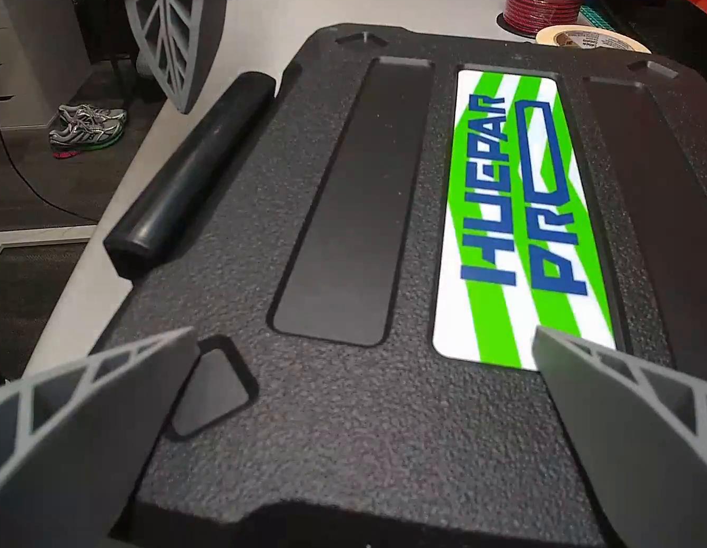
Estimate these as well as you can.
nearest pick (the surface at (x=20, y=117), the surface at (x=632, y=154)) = the surface at (x=632, y=154)
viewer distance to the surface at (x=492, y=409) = 103 mm
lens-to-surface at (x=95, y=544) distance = 76 mm
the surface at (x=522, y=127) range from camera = 180 mm
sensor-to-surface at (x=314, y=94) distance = 195 mm
